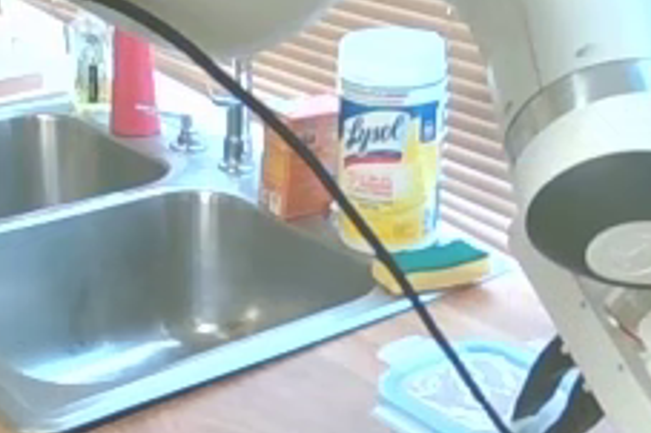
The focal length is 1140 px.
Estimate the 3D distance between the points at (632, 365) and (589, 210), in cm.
18.6
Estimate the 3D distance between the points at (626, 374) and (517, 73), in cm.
20.5
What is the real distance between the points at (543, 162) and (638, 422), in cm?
21.2
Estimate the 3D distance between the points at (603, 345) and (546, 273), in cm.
6.3
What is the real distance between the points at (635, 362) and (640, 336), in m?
0.05
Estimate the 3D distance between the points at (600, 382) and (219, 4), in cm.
39.0
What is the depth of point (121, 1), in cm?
35.2
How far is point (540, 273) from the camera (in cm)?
70.3
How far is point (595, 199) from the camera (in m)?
0.48
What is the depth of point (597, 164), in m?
0.47
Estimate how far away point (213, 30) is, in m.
0.36
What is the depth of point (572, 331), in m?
0.69
